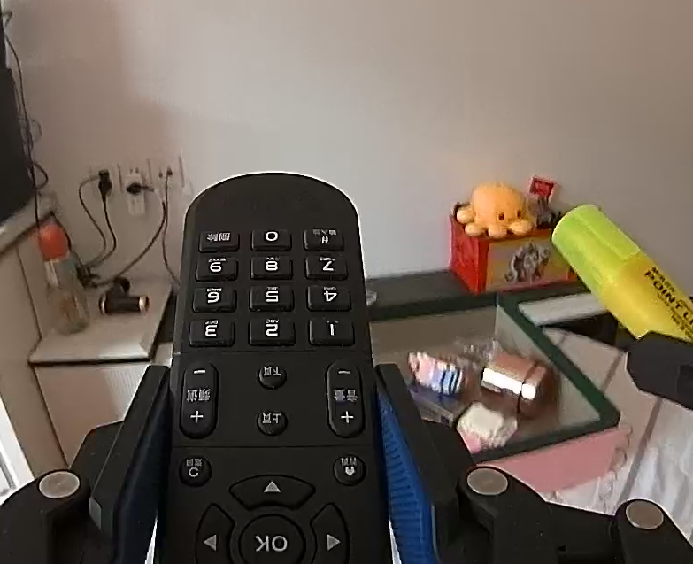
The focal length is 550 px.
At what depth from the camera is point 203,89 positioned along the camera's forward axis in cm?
127.0

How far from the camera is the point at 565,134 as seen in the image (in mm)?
1478

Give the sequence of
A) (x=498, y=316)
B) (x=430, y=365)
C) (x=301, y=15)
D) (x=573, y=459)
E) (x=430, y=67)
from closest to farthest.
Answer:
(x=573, y=459) < (x=430, y=365) < (x=498, y=316) < (x=301, y=15) < (x=430, y=67)

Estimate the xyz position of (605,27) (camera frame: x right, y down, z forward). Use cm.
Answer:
(81.2, -73.6, 138.5)

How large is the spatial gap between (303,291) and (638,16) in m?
1.781

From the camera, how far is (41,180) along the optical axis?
4.169 feet

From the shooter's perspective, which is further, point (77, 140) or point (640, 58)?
point (640, 58)

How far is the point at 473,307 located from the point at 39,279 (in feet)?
3.310

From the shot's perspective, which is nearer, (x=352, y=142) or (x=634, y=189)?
(x=352, y=142)

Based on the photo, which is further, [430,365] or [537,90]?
[537,90]

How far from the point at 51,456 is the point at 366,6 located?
1.365 m

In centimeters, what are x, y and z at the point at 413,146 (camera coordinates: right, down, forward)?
(18.4, -35.5, 141.4)

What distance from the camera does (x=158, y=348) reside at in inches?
45.85

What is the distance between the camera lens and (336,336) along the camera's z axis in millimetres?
112

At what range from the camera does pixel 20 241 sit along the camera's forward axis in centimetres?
108.1

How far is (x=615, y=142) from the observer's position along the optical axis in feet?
4.972

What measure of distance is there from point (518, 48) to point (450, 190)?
44.9 cm

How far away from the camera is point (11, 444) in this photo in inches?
38.39

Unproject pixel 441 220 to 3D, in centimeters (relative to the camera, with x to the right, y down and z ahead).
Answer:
(26.6, -16.6, 150.1)

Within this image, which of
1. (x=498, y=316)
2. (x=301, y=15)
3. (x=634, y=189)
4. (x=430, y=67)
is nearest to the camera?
(x=498, y=316)

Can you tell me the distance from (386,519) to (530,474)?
0.296 meters

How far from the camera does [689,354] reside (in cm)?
13.2
